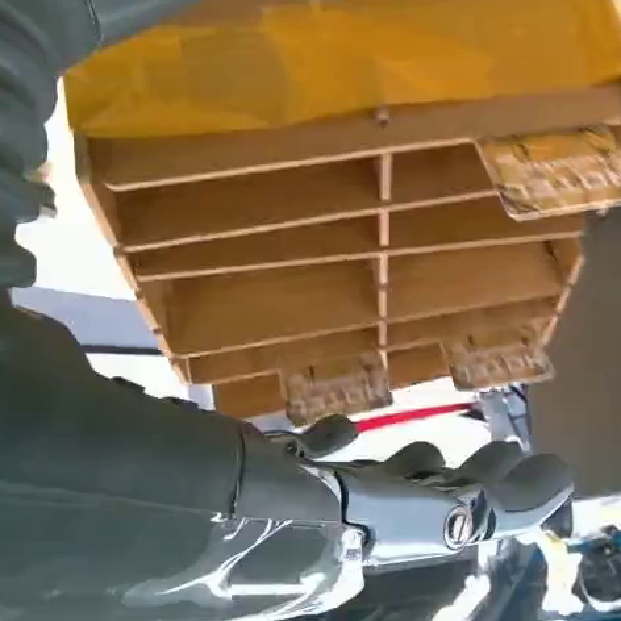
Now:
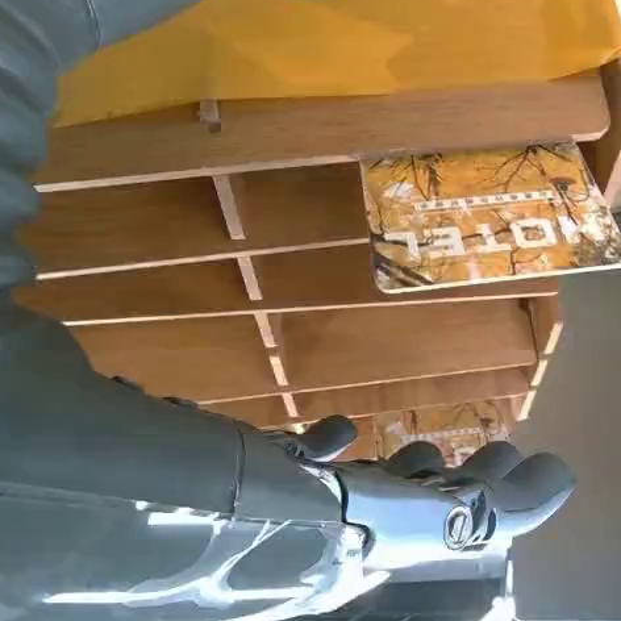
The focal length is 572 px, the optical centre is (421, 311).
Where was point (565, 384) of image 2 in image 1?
[565, 323]
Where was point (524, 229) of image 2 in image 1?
[587, 178]
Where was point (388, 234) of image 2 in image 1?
[507, 184]
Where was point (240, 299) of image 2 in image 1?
[372, 244]
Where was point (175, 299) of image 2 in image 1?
[327, 246]
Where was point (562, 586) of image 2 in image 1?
[579, 474]
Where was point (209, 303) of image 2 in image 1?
[351, 248]
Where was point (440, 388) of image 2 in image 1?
[488, 316]
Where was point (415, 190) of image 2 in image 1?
[515, 158]
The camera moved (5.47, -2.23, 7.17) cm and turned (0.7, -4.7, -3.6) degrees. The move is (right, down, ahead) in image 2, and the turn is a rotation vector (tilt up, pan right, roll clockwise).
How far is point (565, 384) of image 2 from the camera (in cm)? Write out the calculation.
In image 1: (565, 323)
Lens distortion: small
With the camera's turn undone = (565, 323) rotated by (-0.7, 4.7, 3.6) degrees = (615, 341)
Shift in x = 615 - 565 = 50 px
Pixels from centre = 615 - 421 = 194 px
Depth = (focal length * move right - pixels from centre * move ahead) / shift = (572 * 5.47 - 194 * 7.17) / 50 = (3128.84 - 1390.98) / 50 = 1737.86 / 50 = 34.8 cm
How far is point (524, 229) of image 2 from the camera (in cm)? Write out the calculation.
In image 1: (587, 178)
Lens distortion: small
With the camera's turn undone = (587, 178) rotated by (-0.7, 4.7, 3.6) degrees = (647, 194)
Shift in x = 647 - 524 = 123 px
Pixels from centre = 647 - 421 = 226 px
Depth = (focal length * move right - pixels from centre * move ahead) / shift = (572 * 5.47 - 226 * 7.17) / 123 = (3128.84 - 1620.42) / 123 = 1508.42 / 123 = 12.3 cm
